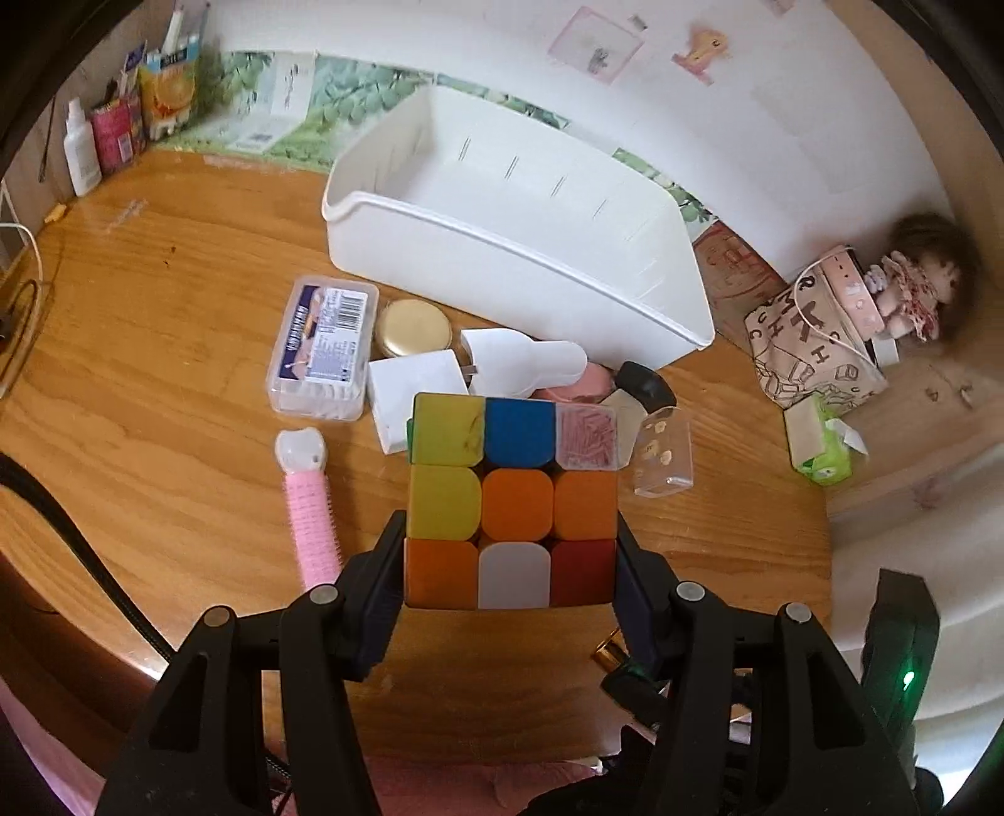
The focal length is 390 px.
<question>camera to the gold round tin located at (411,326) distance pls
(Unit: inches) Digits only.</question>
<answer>10</answer>
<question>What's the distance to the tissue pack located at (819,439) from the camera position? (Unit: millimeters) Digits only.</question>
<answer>384</answer>
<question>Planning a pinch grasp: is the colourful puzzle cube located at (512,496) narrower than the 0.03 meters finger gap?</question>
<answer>no</answer>
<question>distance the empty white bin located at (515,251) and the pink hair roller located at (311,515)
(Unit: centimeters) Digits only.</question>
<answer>19</answer>
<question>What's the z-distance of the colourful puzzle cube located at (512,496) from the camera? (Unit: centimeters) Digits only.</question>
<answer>9</answer>
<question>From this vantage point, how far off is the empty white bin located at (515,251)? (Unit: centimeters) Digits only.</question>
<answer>22</answer>
